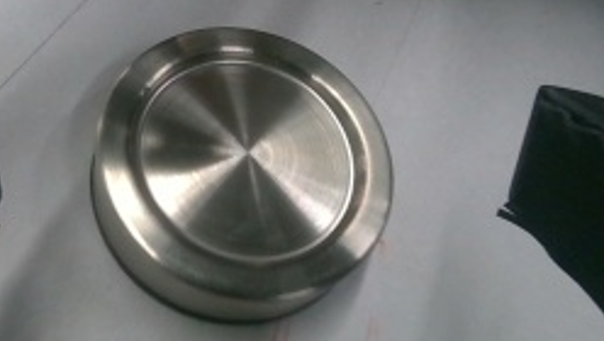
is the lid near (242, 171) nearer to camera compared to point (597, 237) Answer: No.
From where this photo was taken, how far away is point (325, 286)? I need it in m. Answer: 0.117
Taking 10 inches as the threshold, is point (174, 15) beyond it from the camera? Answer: No.
